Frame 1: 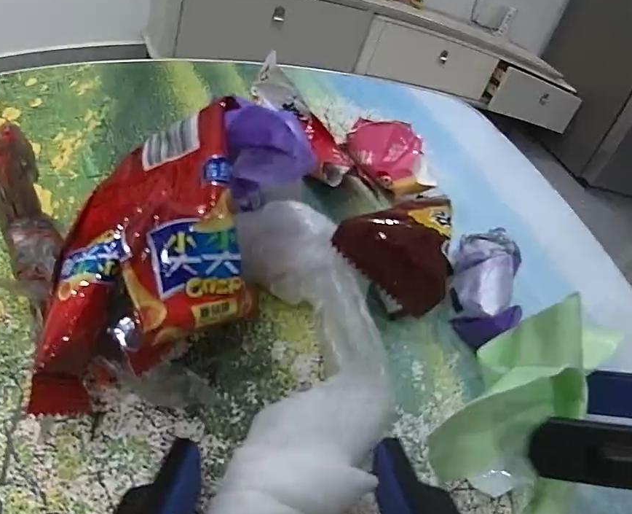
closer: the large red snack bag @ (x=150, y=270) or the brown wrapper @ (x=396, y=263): the large red snack bag
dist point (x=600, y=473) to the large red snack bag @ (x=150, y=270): 0.14 meters
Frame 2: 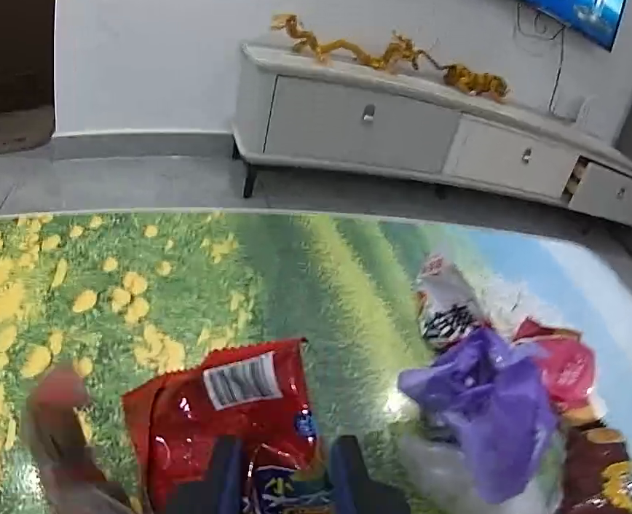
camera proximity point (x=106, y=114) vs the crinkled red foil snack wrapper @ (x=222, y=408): the crinkled red foil snack wrapper @ (x=222, y=408)
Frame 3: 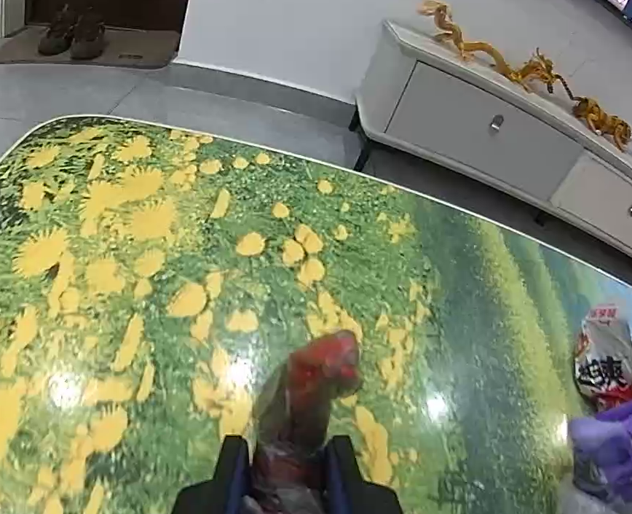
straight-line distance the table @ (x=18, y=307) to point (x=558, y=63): 1.60 meters
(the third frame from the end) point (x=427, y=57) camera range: 1.45 meters
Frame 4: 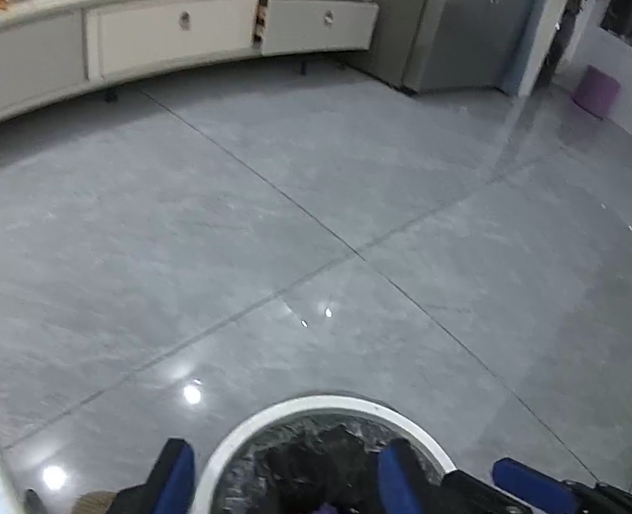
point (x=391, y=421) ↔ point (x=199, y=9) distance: 1.34 meters
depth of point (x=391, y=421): 0.39 meters
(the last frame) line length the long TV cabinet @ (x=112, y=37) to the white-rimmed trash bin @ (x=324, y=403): 1.21 meters
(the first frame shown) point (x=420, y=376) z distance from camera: 0.17 meters
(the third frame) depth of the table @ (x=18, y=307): 0.14 meters
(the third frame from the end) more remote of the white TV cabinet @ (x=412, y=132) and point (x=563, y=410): the white TV cabinet @ (x=412, y=132)
